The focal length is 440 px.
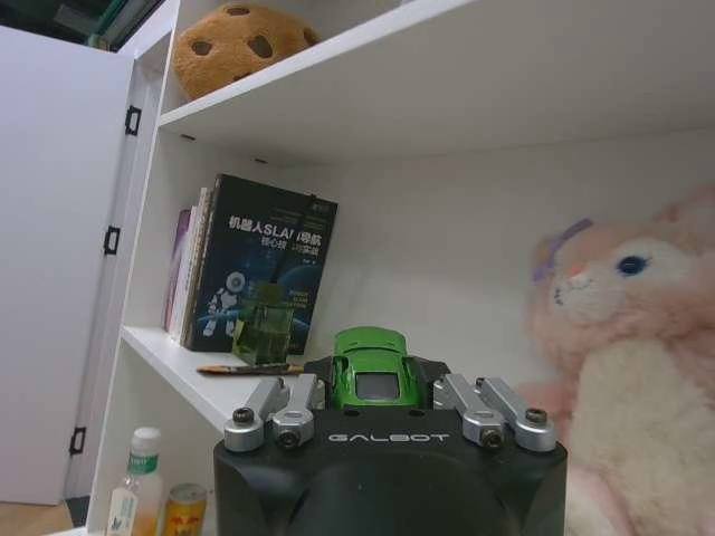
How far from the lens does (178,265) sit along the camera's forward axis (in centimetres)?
75.2

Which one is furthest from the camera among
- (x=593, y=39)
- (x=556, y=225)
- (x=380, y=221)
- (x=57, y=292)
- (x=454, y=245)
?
(x=57, y=292)

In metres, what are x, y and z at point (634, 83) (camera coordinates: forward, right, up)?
(0.297, 0.193, 0.129)

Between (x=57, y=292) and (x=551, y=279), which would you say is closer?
(x=551, y=279)

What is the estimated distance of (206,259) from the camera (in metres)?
0.646

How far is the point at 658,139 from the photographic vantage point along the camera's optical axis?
0.397 metres

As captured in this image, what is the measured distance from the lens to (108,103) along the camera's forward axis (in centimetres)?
171.8

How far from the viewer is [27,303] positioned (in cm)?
159.4

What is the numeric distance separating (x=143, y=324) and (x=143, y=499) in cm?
27.5

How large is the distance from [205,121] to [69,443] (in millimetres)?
1659

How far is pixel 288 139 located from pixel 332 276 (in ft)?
0.761

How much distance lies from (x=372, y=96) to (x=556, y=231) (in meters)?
0.240

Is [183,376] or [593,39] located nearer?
[593,39]

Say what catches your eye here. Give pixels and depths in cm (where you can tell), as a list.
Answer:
- green toy car [375,371]
- green diffuser bottle [263,322]: 61.9 cm

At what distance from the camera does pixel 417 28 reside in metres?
0.281

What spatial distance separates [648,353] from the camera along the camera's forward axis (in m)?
0.309

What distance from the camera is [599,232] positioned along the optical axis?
1.239 feet

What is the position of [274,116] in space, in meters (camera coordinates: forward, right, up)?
(0.539, -0.097, 0.192)
